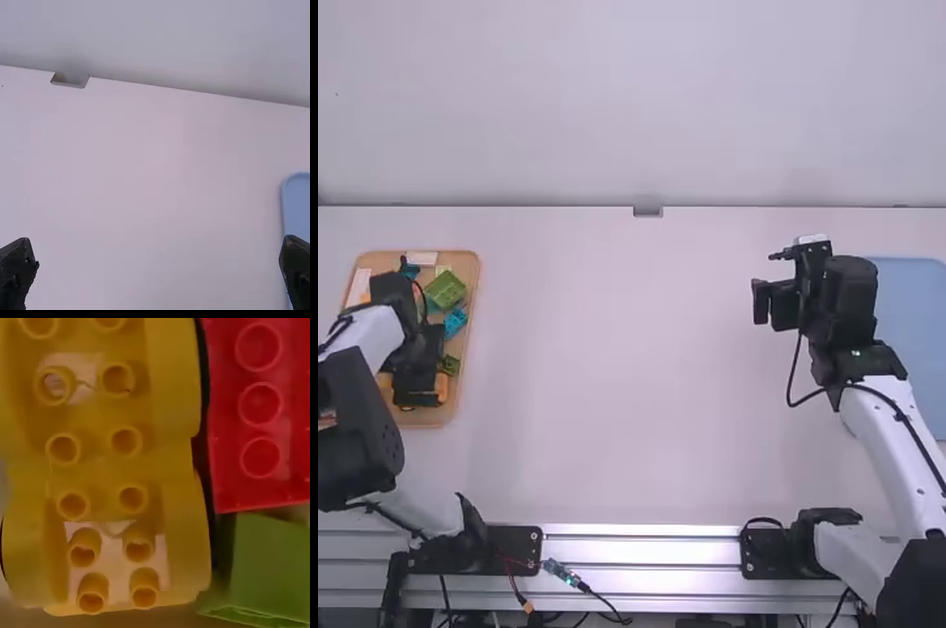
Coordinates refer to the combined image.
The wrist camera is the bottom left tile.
1. alignment move for the red block at (233,428), in cm?
Right by 2.2 cm, then up by 3.2 cm.
2. Side offset from my fingertips to the green block at (279,568), in cm?
Right by 3.7 cm.
3. After going 2 cm forward, am I still short of the red block at (233,428)? Yes or no?
Yes.
4. How far is it, along the gripper's heading, from the fingertips to the green block at (279,568), in cm?
1.7 cm.
